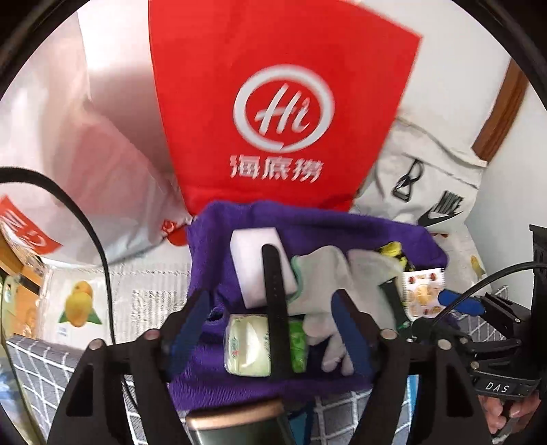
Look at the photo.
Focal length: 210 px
Is the purple towel nearer to the camera than the green tissue pack, or the other way round?

Closer: the green tissue pack

Compute the depth of the red bag at x=273, y=102 in camera coordinates.

Depth: 14.8 centimetres.

depth of the white sponge block

The depth is 21.0 centimetres.

how far away is the grey Nike bag at x=427, y=191 from the camera in this shot

Looks like 24.2 centimetres.

What does the black watch strap measure across?

Just about 1.9 centimetres.

